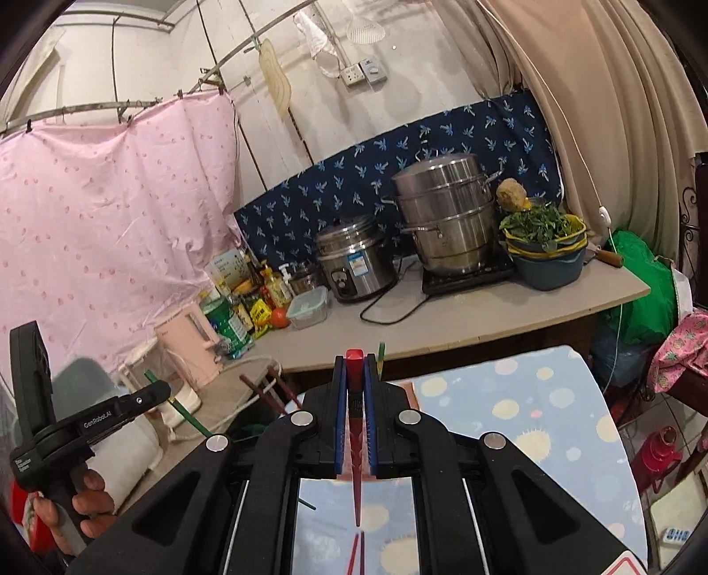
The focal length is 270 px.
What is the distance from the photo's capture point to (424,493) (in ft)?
0.159

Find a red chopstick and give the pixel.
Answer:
(355,442)

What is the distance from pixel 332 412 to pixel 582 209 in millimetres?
1103

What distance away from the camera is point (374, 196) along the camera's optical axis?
3.423 feet

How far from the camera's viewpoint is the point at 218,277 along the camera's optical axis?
3.679 feet

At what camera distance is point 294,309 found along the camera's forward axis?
942 millimetres

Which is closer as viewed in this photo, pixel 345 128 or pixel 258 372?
pixel 258 372

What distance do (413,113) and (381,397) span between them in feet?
3.915

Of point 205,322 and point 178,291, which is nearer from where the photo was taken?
point 205,322

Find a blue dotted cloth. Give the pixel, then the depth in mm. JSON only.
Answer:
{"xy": [531, 420], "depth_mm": 339}

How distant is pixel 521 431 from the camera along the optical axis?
0.332m

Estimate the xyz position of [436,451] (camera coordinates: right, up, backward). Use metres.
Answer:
(0.021, -0.040, -0.061)

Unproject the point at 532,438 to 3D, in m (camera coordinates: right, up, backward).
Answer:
(0.266, -0.213, -0.311)

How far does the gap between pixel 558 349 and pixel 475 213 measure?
1.298ft

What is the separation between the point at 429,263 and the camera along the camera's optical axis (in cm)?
77.4

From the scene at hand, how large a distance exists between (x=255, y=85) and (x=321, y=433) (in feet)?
4.955

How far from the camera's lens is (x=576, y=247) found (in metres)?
0.479

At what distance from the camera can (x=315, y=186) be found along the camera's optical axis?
3.546ft

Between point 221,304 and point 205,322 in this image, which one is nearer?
point 205,322
